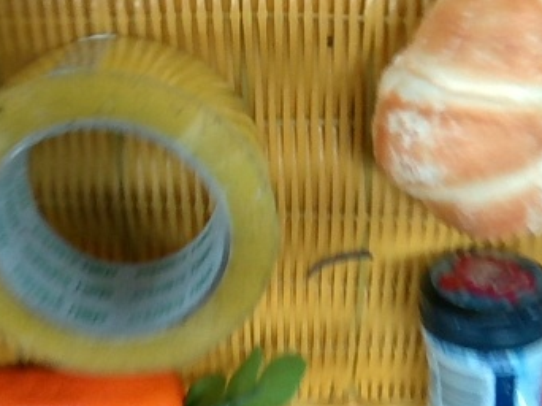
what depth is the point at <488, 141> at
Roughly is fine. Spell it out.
Nineteen centimetres
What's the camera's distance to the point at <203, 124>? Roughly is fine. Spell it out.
Seventeen centimetres
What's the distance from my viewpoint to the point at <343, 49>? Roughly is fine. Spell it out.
Twenty-two centimetres
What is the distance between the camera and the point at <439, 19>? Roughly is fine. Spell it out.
Nineteen centimetres
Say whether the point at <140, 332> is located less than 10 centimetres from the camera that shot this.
Nope
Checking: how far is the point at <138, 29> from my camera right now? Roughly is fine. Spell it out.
Twenty-one centimetres
